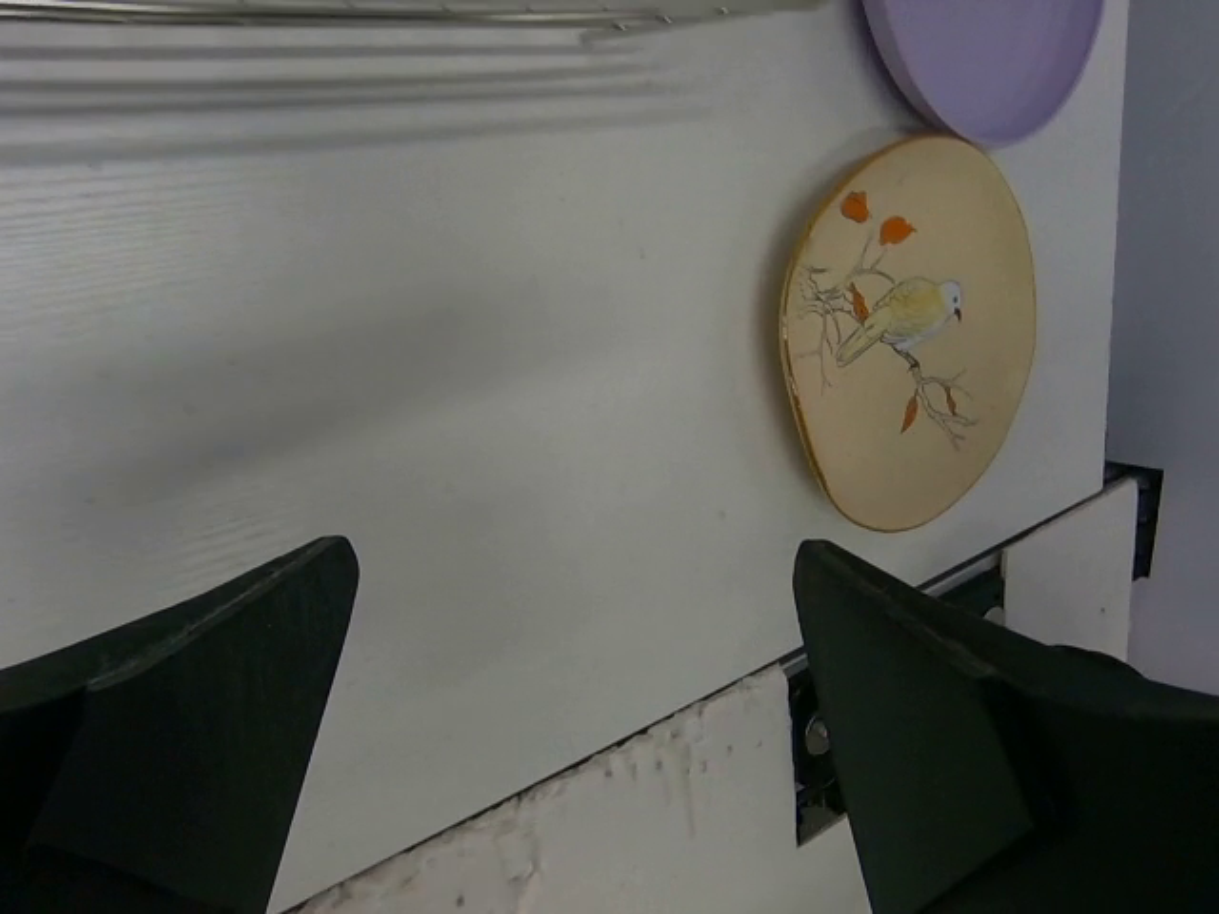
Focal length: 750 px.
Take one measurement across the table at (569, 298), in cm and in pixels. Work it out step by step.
True span ≈ 30.2 cm
Edge pixels: (562, 38), (582, 756)
Apparent span = √((582 − 562)² + (756 − 38)²) = 718 px
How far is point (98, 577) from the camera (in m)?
0.230
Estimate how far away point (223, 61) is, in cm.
22.3
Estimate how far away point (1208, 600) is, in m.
0.579
